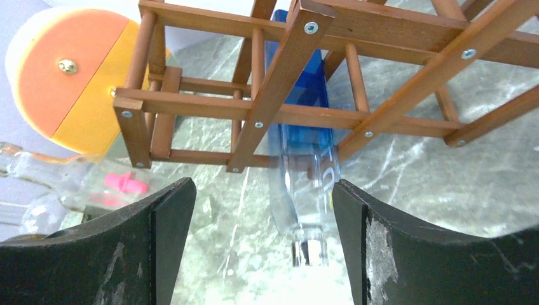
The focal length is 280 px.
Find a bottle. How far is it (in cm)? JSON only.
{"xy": [90, 180], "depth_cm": 28.2}
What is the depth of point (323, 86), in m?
0.32
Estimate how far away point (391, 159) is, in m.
0.32
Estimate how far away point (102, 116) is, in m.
0.45
